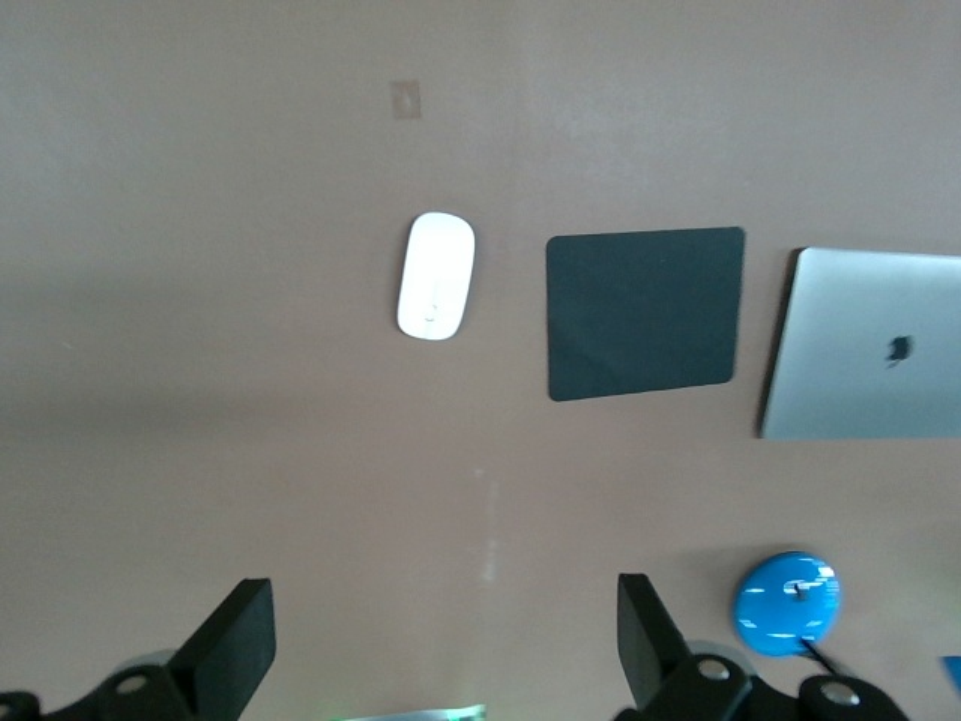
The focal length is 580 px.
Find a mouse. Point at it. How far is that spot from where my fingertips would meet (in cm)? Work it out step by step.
Where the fingertips would meet: at (448, 587), depth ≈ 16.4 cm
Mouse: at (439, 262), depth ≈ 50.9 cm
Forward = object depth − fingertip depth = 50.9 − 16.4 = 34.5 cm
Right of the fingertips ≈ -3.0 cm
Down from the fingertips ≈ -15.4 cm
Straight-line distance = √(forward² + right² + down²) = √(34.5² + (-3.0)² + (-15.4)²) = 37.9 cm
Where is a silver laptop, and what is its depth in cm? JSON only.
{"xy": [868, 356], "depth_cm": 63.9}
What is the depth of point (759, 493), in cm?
66.9
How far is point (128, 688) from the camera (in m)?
0.102
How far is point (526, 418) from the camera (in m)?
0.584
